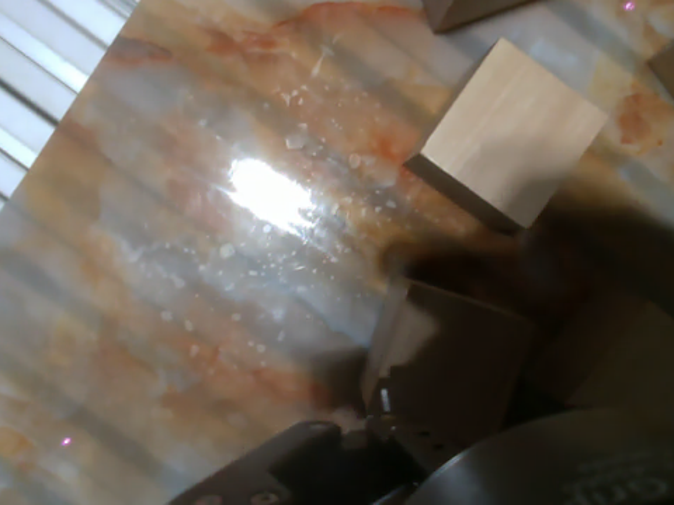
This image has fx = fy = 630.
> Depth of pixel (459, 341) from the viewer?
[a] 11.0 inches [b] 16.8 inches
a
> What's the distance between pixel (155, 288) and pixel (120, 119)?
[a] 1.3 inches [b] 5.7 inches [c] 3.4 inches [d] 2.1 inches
c
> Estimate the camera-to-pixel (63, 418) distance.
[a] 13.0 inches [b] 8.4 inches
a
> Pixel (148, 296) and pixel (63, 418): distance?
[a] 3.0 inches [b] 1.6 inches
a
